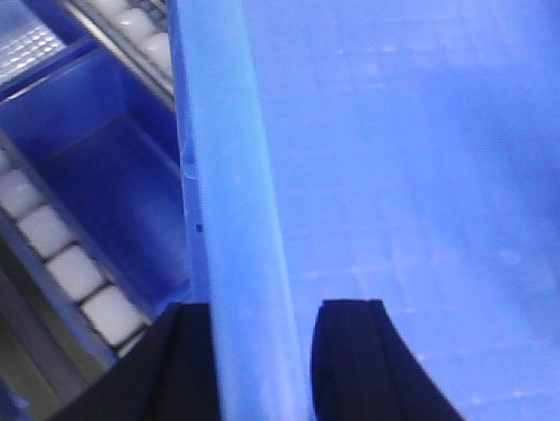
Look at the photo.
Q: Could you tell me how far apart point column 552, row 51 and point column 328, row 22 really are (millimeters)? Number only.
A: 143
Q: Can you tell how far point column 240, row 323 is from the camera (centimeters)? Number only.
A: 10.2
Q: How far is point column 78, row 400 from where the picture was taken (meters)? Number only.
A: 0.082
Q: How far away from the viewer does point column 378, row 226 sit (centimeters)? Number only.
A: 27.6
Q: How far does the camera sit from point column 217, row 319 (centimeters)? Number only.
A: 10.3
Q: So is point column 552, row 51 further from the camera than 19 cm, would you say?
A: Yes
